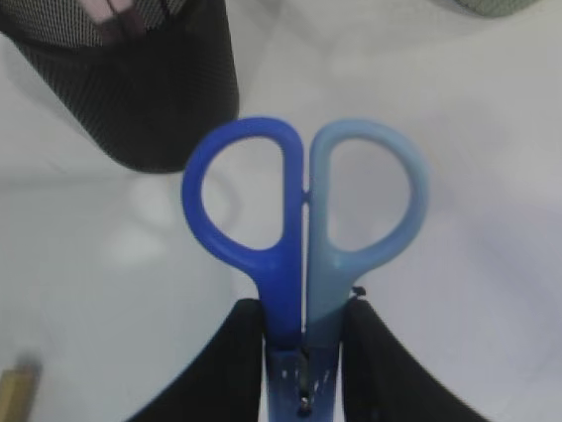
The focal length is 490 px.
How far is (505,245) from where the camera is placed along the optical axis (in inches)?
9.48

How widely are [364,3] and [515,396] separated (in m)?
0.22

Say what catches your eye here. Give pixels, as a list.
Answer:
- blue scissors (304, 236)

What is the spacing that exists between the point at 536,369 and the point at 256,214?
0.15 meters

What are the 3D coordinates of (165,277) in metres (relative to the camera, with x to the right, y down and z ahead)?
(-0.055, 0.032, 0.235)

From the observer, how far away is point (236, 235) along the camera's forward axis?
24.1 cm

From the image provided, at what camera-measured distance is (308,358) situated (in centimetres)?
11.7

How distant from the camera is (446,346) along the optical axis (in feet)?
0.75

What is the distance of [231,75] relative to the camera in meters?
0.22

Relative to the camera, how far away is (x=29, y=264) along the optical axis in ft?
0.78

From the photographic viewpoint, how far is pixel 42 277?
0.770 feet

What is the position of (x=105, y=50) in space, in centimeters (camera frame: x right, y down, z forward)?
(-5.5, -5.0, 15.5)

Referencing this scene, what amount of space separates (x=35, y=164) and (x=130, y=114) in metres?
0.09

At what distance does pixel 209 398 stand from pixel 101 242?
0.18 metres

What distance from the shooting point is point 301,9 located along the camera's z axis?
0.28 meters

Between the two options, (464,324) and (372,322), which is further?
(464,324)

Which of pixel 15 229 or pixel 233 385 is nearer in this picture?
pixel 233 385
